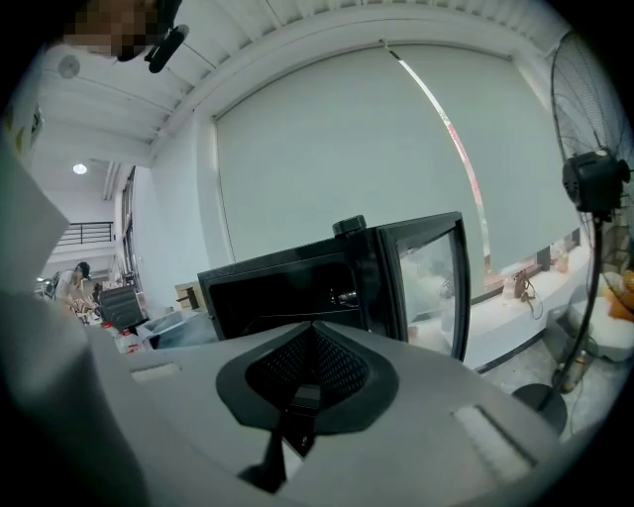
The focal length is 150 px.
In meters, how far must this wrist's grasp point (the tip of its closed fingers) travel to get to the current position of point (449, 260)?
0.376

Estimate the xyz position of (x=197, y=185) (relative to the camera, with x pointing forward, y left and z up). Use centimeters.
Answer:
(88.7, 88.5, 48.7)

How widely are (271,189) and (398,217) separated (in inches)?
31.07

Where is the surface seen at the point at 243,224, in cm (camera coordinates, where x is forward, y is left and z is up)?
(102.6, 54.1, 19.7)

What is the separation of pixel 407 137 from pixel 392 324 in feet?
3.238

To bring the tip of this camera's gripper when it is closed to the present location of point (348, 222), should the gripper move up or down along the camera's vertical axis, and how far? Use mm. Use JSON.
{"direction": "up", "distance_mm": 83}

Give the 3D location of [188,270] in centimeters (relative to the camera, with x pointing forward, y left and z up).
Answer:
(100.3, 105.0, -16.2)

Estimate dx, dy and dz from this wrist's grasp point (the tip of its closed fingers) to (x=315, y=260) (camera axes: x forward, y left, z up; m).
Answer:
(0.099, -0.005, 0.039)

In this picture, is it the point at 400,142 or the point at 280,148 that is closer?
the point at 400,142

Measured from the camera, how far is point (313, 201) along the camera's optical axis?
852 mm

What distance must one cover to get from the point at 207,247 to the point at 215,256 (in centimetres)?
9.1

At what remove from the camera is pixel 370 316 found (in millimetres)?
153

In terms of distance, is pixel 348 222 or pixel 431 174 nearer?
pixel 348 222

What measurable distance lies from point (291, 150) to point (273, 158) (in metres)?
0.137

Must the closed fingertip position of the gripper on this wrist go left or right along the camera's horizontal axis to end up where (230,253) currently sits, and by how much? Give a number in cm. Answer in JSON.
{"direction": "left", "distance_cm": 67.3}

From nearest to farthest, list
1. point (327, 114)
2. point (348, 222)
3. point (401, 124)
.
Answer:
point (348, 222), point (401, 124), point (327, 114)

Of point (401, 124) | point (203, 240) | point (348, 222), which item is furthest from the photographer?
point (203, 240)

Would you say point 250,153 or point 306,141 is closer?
point 306,141

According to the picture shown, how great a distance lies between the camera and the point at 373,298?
0.467ft

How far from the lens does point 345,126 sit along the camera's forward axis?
737mm

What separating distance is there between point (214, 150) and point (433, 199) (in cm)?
171.1

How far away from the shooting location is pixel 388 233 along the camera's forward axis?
4.95 inches

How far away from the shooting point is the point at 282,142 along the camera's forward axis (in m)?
0.861

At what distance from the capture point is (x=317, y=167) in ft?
2.689

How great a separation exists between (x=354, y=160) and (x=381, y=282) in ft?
2.753

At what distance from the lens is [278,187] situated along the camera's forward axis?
907 millimetres

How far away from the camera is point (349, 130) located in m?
0.735
